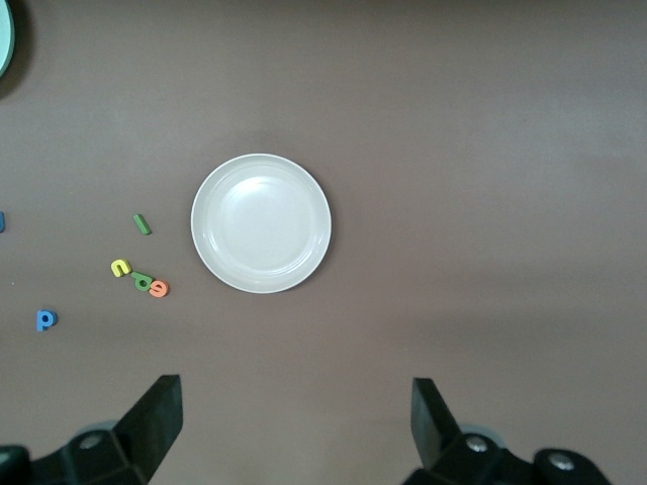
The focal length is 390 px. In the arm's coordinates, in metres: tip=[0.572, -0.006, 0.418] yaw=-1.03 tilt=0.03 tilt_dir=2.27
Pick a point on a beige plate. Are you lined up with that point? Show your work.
Beige plate: pixel (260, 223)
Going straight down, the gripper lands at: (324, 252)
Gap right in the image ≈ -0.094 m
Gap up in the image ≈ 0.040 m
Image right, in the arm's axes = (cos(yaw), sin(yaw)) = (cos(-1.03), sin(-1.03)) = (0.515, -0.857)
Image up, in the arm's axes = (-sin(yaw), cos(yaw)) = (0.857, 0.515)
Move = gap right × image right + gap up × image up = -0.094 × (0.515, -0.857) + 0.040 × (0.857, 0.515) = (-0.014, 0.101) m
New position = tip + move = (0.572, -0.006) + (-0.014, 0.101) = (0.558, 0.095) m
Length of the move = √((-0.014)² + 0.101²) = 0.102 m
Lined up (within 0.02 m)? 0.102 ≥ 0.02, so no
